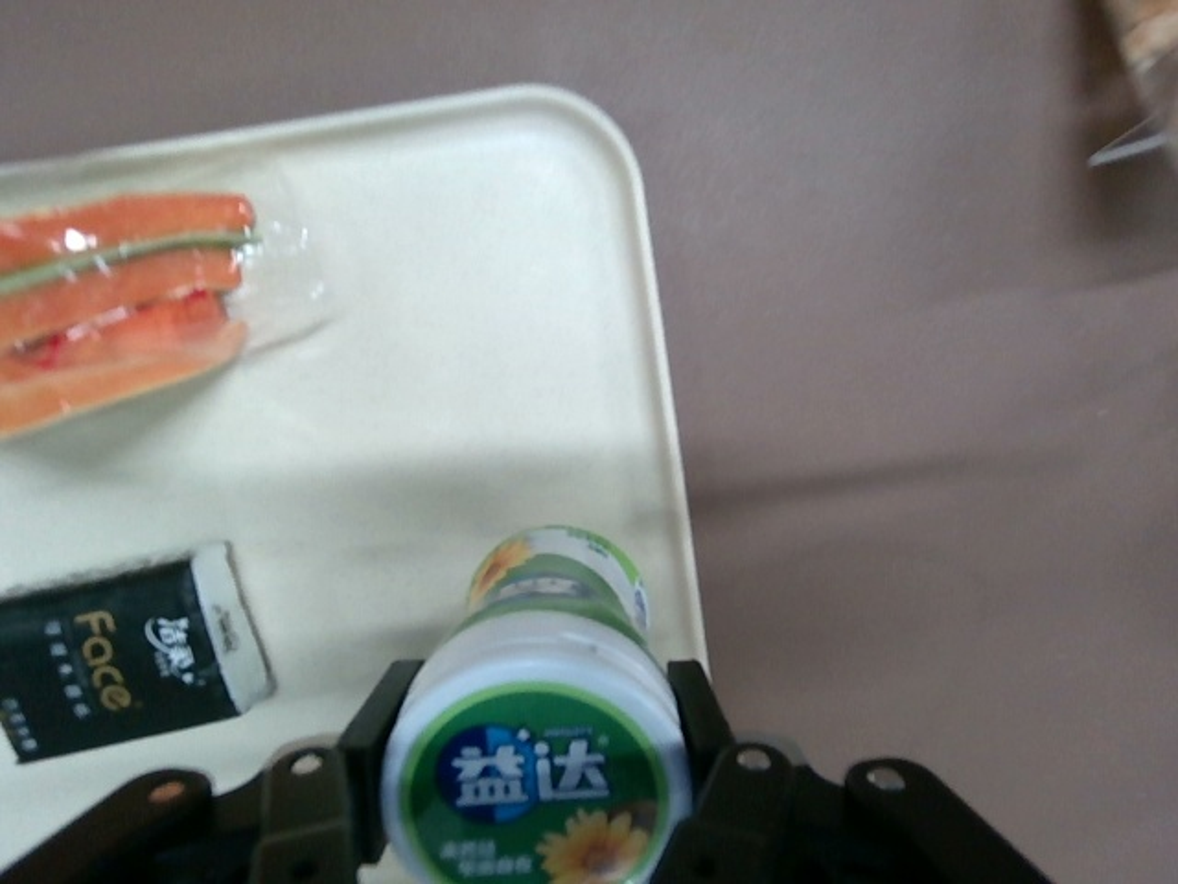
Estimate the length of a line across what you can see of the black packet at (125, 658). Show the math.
Real size ≈ 5.2 cm
Opposite edges: (104, 577), (146, 737)
Size in pixels = √((146 − 104)² + (737 − 577)²) = 165 px
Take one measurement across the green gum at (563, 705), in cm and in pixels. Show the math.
Real size ≈ 4.5 cm
Opposite edges: (404, 705), (676, 705)
Size in pixels = 676 − 404 = 272 px
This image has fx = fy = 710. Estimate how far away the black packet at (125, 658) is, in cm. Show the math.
Depth = focal length × real size ÷ size in pixels = 710 × 5.2 ÷ 165 = 22.4 cm
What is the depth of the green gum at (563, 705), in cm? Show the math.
Depth = focal length × real size ÷ size in pixels = 710 × 4.5 ÷ 272 = 11.7 cm
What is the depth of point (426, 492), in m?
0.237
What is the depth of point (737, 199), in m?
0.228
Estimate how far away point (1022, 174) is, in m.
0.228
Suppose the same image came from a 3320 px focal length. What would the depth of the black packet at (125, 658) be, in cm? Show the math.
Depth = focal length × real size ÷ size in pixels = 3320 × 5.2 ÷ 165 = 104.6 cm
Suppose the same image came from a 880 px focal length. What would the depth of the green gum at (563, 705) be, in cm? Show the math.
Depth = focal length × real size ÷ size in pixels = 880 × 4.5 ÷ 272 = 14.6 cm
